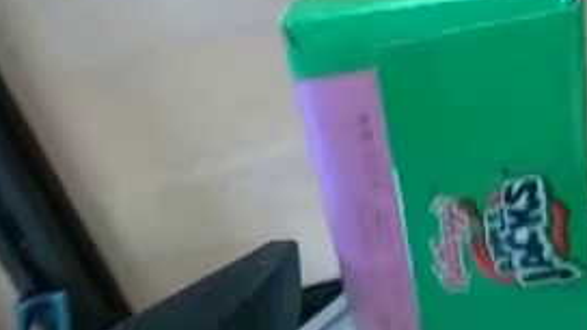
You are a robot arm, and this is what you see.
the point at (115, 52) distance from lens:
24 centimeters
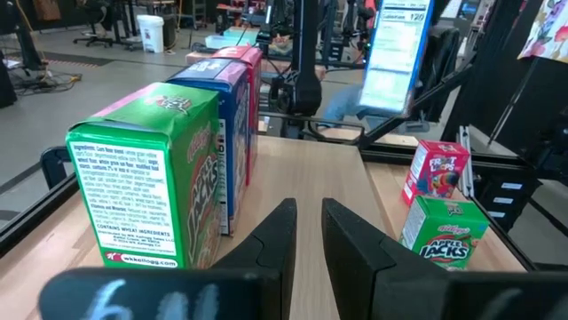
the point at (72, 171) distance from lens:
53 centimeters
